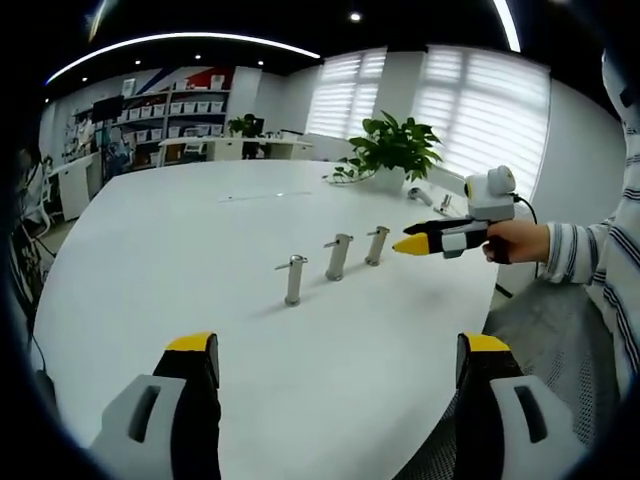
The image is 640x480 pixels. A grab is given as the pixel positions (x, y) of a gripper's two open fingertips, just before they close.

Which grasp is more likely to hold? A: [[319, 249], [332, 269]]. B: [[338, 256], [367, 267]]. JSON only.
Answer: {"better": "A", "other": "finger_hits_object"}

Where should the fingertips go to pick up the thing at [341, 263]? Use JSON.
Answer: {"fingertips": [[308, 251], [361, 260]]}

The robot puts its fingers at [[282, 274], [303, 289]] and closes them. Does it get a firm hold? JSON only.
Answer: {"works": true}

